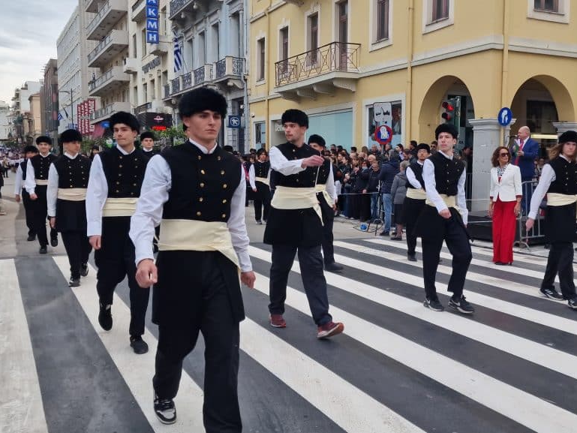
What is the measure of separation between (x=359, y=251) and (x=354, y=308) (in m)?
4.28

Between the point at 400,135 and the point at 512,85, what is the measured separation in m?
4.20

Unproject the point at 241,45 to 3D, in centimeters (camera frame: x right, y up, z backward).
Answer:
(-216, 799, -2964)

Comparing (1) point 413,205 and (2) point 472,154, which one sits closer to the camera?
(1) point 413,205

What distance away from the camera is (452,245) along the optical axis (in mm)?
6824

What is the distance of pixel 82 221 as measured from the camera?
8.32 m

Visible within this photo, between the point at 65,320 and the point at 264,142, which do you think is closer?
the point at 65,320

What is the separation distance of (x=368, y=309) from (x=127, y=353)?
8.80 feet

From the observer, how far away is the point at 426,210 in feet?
22.7

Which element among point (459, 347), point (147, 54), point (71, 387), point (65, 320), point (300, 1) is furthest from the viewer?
point (147, 54)

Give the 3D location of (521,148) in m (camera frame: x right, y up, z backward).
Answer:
(5.02, 1.47, -13.35)

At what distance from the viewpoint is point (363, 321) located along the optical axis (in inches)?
253

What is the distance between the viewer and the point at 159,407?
3.97 metres

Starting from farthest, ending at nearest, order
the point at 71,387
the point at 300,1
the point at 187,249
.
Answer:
1. the point at 300,1
2. the point at 71,387
3. the point at 187,249

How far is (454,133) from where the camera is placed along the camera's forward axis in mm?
6673

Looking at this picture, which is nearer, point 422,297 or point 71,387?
point 71,387

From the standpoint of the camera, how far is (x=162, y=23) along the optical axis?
42.2 m

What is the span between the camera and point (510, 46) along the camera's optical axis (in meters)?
15.7

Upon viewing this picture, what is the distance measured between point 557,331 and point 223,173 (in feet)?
13.2

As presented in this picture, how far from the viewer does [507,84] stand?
625 inches

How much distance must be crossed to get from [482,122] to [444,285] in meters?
8.92

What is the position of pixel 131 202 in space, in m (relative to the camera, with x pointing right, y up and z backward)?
(-1.42, 0.12, -5.82)

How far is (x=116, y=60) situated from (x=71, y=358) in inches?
2187
